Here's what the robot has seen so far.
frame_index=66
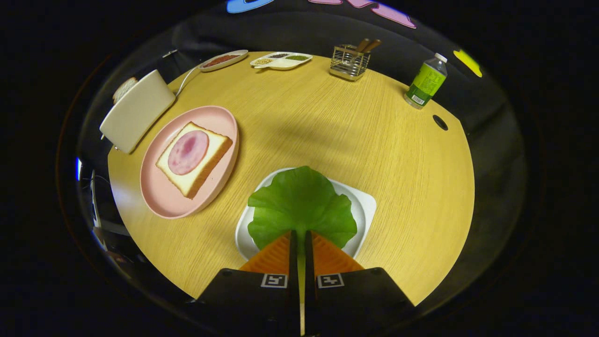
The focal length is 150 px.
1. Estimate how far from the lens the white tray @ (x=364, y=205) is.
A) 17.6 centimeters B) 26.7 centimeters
A) 17.6 centimeters
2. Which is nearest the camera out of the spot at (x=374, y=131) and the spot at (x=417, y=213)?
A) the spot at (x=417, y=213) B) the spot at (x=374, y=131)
A) the spot at (x=417, y=213)
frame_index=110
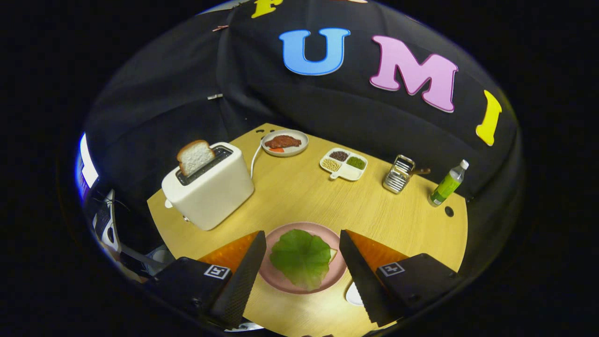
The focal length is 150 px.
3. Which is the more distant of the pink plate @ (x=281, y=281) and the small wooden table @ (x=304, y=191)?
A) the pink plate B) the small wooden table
B) the small wooden table
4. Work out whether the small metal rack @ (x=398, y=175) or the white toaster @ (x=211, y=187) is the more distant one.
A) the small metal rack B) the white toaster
A) the small metal rack
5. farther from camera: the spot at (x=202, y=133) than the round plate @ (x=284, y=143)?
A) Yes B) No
A) Yes
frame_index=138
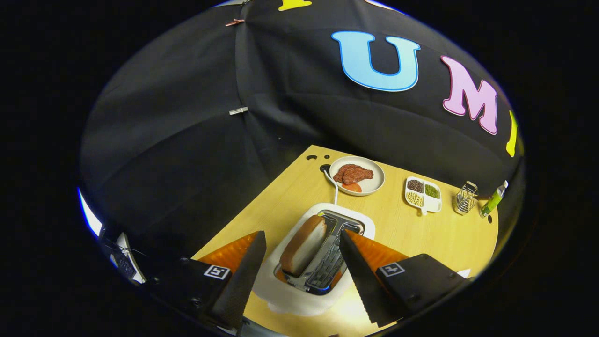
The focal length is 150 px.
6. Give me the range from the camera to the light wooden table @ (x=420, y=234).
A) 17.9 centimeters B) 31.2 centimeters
B) 31.2 centimeters
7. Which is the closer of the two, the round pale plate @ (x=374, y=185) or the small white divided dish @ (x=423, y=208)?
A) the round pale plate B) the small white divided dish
B) the small white divided dish
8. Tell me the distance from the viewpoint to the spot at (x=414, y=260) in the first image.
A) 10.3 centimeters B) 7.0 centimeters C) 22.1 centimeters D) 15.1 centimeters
D) 15.1 centimeters
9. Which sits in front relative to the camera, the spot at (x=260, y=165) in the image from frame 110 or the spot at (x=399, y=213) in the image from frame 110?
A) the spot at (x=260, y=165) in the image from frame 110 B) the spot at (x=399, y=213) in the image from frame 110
B) the spot at (x=399, y=213) in the image from frame 110
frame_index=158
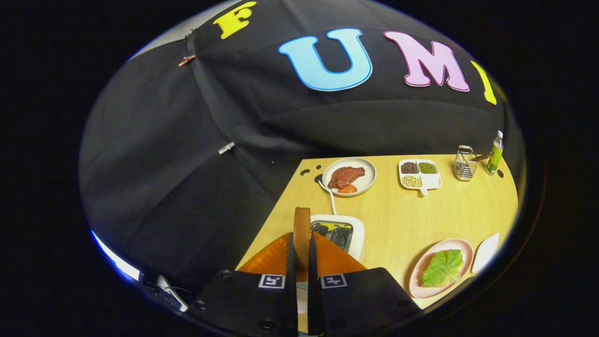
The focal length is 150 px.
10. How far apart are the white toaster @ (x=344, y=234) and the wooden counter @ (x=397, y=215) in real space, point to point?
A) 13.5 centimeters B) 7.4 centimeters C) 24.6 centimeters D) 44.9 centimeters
C) 24.6 centimeters
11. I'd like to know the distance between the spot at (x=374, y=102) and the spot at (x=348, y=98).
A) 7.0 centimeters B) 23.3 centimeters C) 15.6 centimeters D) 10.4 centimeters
D) 10.4 centimeters
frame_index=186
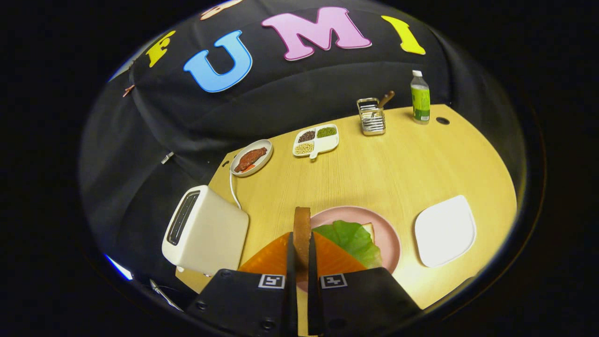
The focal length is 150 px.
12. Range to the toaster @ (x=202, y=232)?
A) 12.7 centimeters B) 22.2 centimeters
B) 22.2 centimeters
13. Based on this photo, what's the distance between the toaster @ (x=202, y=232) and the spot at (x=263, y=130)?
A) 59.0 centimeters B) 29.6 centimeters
A) 59.0 centimeters
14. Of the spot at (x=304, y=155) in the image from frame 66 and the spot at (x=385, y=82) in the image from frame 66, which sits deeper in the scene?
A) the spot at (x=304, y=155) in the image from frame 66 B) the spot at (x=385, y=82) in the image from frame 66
B) the spot at (x=385, y=82) in the image from frame 66
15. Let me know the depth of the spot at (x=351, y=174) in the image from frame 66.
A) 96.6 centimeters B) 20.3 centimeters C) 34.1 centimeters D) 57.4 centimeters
B) 20.3 centimeters
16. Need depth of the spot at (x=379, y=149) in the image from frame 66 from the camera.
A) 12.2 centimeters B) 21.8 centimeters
B) 21.8 centimeters
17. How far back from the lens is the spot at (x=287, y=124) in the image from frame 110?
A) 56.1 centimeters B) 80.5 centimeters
B) 80.5 centimeters
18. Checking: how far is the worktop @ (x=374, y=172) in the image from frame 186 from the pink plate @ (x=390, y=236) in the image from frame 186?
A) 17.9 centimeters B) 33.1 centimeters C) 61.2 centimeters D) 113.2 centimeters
A) 17.9 centimeters
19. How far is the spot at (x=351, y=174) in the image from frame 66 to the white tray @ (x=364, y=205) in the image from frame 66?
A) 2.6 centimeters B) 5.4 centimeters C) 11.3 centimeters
B) 5.4 centimeters
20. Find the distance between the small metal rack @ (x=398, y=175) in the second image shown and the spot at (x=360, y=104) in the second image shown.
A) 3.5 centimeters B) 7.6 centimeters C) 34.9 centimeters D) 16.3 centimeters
C) 34.9 centimeters
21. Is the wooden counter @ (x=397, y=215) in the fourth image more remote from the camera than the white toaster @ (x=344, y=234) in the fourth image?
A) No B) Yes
B) Yes
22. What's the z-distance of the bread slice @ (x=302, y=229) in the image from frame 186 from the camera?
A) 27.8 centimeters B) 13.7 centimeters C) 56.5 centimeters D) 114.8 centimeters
B) 13.7 centimeters
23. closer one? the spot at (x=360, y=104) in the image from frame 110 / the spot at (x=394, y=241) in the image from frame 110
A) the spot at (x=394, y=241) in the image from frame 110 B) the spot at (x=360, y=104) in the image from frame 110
A) the spot at (x=394, y=241) in the image from frame 110
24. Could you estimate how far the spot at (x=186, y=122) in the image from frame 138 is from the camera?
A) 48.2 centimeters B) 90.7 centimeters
A) 48.2 centimeters
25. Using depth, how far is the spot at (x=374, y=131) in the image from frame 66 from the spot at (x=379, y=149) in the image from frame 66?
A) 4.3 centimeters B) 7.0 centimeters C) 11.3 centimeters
A) 4.3 centimeters
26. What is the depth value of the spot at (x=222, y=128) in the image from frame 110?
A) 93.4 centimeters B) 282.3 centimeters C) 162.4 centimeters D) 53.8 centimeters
A) 93.4 centimeters
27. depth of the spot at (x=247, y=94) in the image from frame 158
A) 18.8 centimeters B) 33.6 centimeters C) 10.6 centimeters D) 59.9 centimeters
D) 59.9 centimeters
